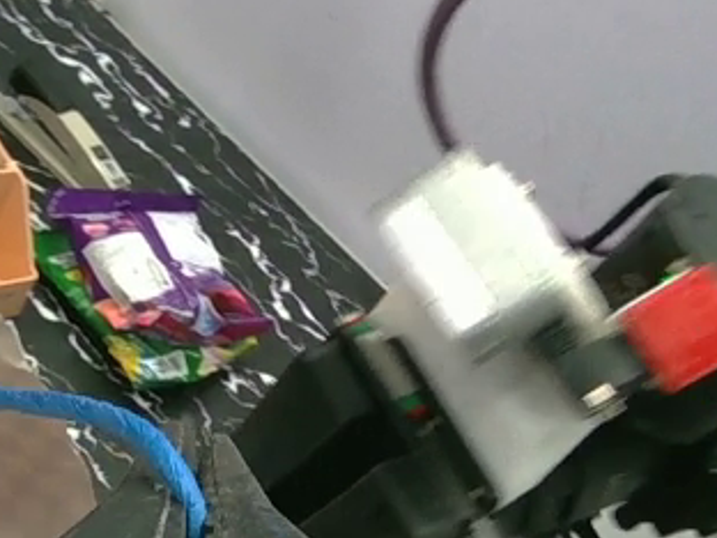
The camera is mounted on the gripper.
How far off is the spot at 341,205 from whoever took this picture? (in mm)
Depth: 965mm.

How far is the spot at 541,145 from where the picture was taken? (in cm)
The camera is 84.4cm from the spot at 541,145.

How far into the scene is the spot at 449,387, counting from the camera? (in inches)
It's about 8.7in away.

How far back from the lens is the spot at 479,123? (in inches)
34.1in, roughly.

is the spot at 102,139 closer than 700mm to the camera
nope

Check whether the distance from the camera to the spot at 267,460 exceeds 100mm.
yep

